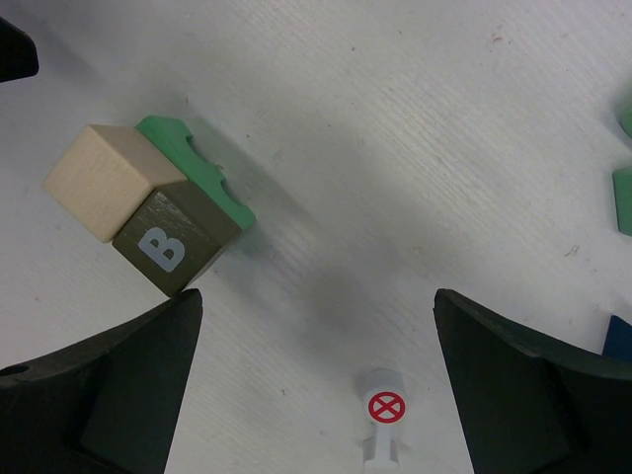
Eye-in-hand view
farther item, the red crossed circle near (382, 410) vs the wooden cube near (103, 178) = The red crossed circle
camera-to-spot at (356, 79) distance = 6.7 inches
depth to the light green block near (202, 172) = 6.5 inches
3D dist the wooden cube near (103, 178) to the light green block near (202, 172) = 1.7 inches
